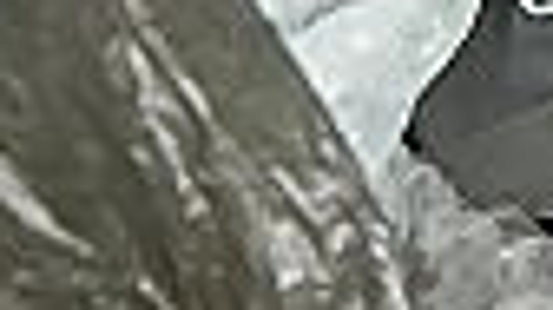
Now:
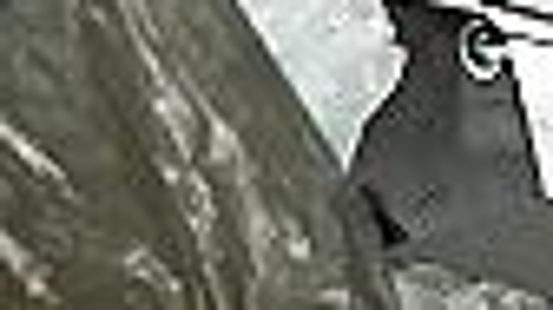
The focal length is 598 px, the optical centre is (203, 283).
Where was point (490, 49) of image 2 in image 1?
out of view
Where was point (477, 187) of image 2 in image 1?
[515, 131]
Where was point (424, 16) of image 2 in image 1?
out of view
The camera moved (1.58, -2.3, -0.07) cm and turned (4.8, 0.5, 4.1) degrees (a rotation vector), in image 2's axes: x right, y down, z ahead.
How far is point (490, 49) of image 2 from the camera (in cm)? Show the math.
In image 1: out of view, so can't triangulate
Depth ≈ 57.6 cm
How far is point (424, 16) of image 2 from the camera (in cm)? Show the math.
In image 1: out of view, so can't triangulate
Depth ≈ 55.6 cm
